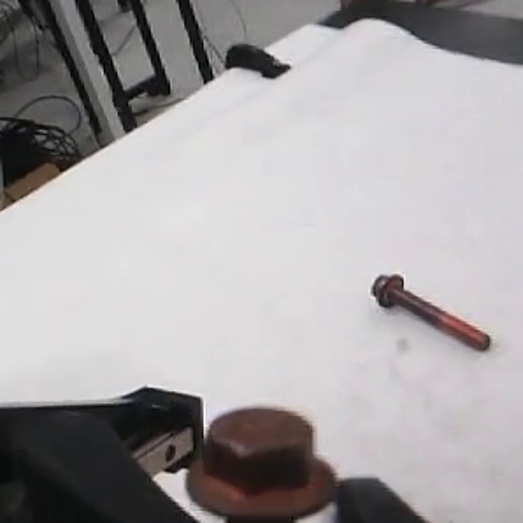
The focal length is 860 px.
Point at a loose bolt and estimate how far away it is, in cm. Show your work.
Position in the image: (430, 313)
Edges: (373, 283), (490, 341)
Size in the image = sqrt((490 - 373)^2 + (341 - 283)^2) = 131 px
Actual size: about 7.4 cm
Distance from the camera = focal length * actual size / size in the image = 860 * 7.4 / 131 = 48.6 cm
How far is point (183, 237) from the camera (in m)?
0.62
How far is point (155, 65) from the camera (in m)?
2.56
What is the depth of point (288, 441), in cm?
10.5
